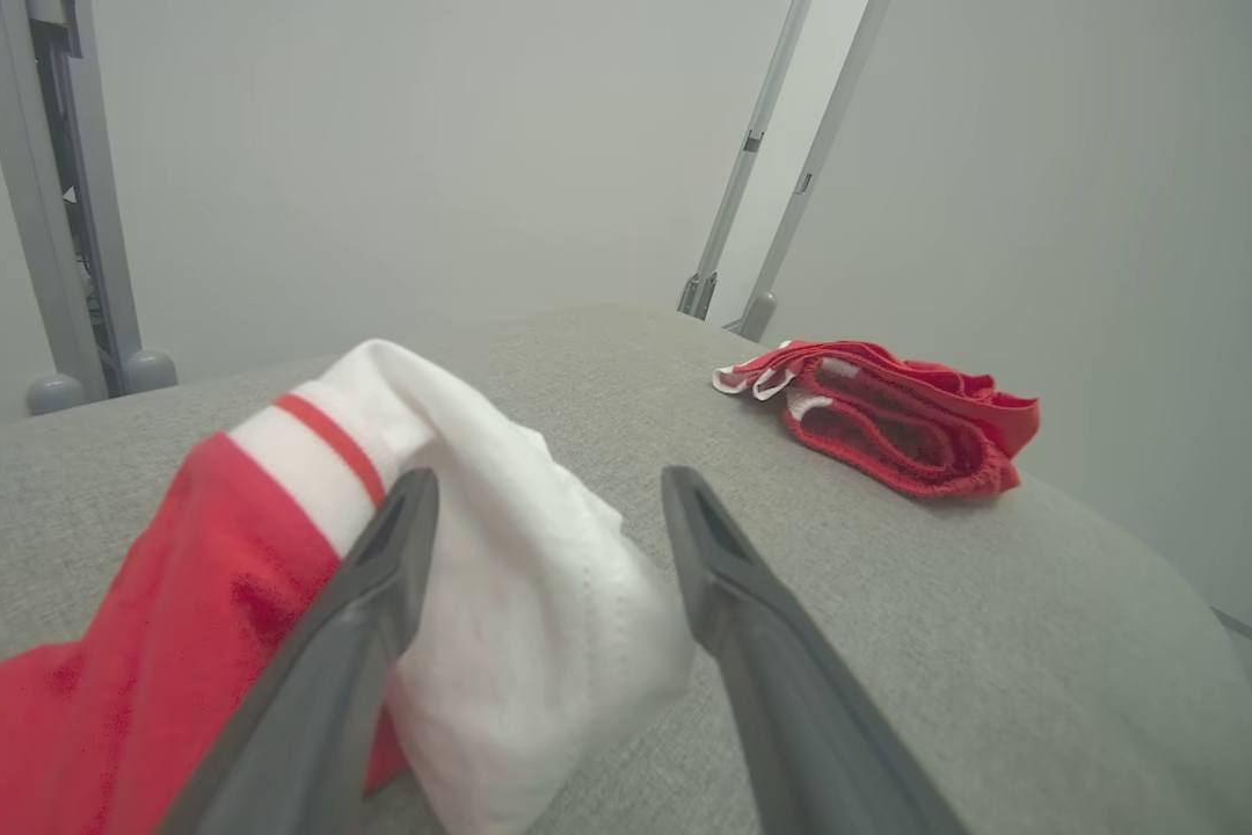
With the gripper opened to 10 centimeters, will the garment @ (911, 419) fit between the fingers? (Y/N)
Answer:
Y
